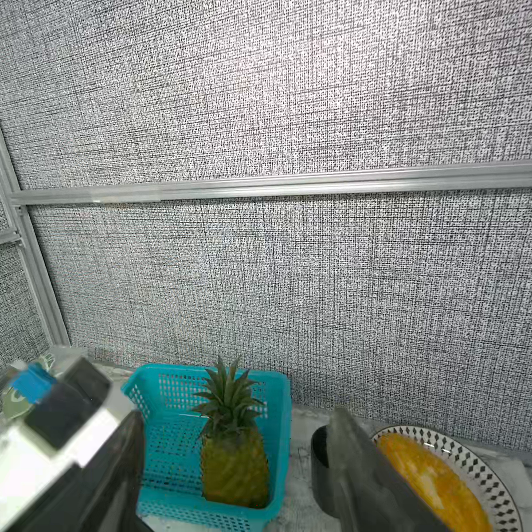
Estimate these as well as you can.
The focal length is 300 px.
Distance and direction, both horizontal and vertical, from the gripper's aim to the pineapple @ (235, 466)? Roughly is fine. Left 6 millimeters; down 360 millimeters
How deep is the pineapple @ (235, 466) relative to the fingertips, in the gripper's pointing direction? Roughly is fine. 199 millimeters
